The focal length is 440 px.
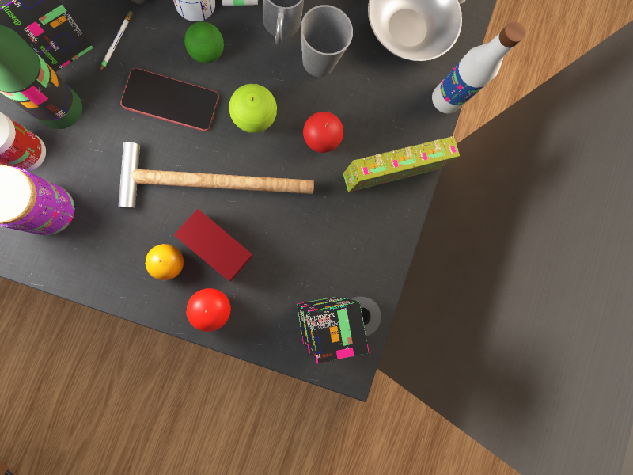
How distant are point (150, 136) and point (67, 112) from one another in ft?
0.43

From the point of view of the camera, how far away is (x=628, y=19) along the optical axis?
1.89 meters

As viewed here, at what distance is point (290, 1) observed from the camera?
2.673 feet

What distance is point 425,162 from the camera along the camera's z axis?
736 mm

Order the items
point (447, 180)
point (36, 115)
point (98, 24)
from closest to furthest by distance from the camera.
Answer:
point (36, 115)
point (98, 24)
point (447, 180)

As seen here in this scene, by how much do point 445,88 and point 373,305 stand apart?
16.15 inches

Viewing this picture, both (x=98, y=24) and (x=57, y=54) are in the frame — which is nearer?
(x=57, y=54)

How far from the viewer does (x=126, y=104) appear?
76.3cm

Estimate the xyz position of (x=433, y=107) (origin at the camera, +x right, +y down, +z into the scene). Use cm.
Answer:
(22.6, -25.2, 84.5)

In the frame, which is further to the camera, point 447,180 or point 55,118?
point 447,180

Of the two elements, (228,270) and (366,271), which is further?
(366,271)

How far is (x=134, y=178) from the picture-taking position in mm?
737

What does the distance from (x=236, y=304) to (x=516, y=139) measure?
2.787 ft

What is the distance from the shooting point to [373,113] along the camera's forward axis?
0.83m

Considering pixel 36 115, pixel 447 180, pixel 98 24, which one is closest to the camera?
pixel 36 115

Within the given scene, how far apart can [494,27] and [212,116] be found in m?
1.52

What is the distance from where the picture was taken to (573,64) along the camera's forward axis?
1.00 meters

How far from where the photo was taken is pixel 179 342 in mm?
1520

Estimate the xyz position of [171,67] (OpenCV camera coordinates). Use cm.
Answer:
(-26.2, -30.6, 78.8)

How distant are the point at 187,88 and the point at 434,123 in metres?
0.46

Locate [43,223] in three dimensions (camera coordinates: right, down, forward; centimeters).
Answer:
(-41.4, -2.1, 66.0)

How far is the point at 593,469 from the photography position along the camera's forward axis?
574 mm

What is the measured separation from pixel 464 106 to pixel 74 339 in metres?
1.68
